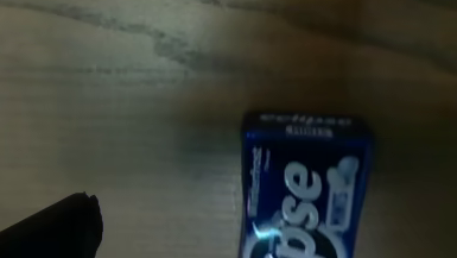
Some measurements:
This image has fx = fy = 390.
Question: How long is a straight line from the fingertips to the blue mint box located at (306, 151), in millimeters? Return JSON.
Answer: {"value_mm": 15}

